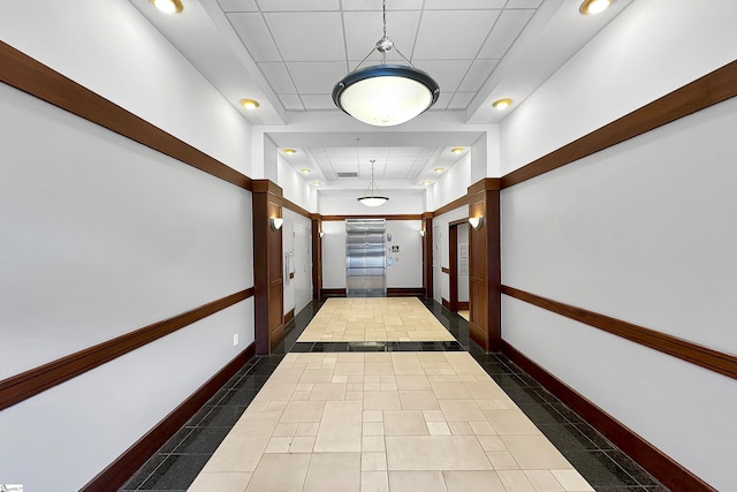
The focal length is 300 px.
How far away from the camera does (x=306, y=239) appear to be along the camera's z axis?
8.55 meters

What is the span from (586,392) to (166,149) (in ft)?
14.3

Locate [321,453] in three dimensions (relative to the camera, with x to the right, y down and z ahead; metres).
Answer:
(-0.37, 1.64, 2.34)

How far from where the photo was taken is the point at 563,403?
119 inches

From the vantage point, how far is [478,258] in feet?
15.9

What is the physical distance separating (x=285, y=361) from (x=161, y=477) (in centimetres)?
214

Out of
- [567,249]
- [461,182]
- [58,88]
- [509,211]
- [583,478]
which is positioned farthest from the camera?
[461,182]

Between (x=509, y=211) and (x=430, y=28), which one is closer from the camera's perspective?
(x=430, y=28)

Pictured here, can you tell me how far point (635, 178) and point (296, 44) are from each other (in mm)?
3227

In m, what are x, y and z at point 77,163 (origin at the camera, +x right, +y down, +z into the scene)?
(-1.76, -0.50, 1.79)

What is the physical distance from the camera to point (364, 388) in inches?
134

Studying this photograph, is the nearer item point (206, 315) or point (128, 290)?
point (128, 290)

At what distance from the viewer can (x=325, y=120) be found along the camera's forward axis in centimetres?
441

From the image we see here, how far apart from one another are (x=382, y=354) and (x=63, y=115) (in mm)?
4146

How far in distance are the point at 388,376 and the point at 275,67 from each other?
391 cm

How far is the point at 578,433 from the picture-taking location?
8.41 ft

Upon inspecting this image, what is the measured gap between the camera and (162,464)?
2.25 m

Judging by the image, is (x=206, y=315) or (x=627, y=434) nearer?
(x=627, y=434)

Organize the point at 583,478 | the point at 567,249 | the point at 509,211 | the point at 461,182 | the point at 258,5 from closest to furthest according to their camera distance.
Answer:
the point at 583,478, the point at 258,5, the point at 567,249, the point at 509,211, the point at 461,182

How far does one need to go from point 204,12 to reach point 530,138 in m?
3.63

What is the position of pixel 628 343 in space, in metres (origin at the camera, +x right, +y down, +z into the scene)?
(2.02, 0.76, 2.30)

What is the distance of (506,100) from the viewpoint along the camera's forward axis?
380 centimetres

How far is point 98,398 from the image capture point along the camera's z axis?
191 cm
